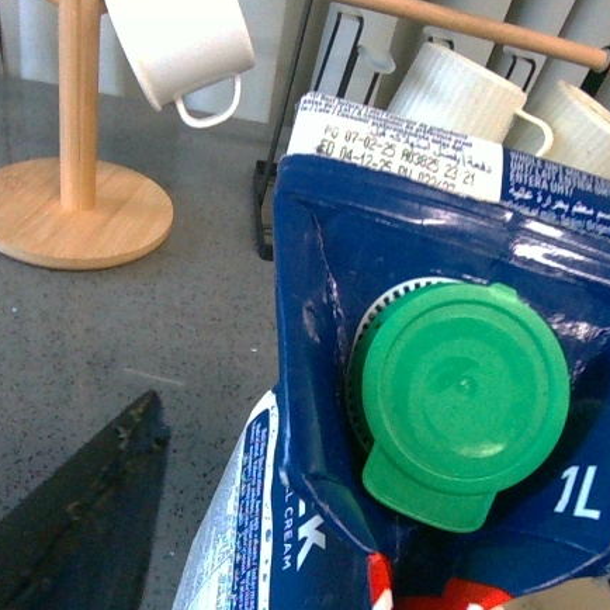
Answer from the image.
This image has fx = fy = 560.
Getting the wooden mug tree to the small white cup means moving it which way on screen, right or left? right
Direction in the image for moving the small white cup to the wooden mug tree? Answer up or down. down
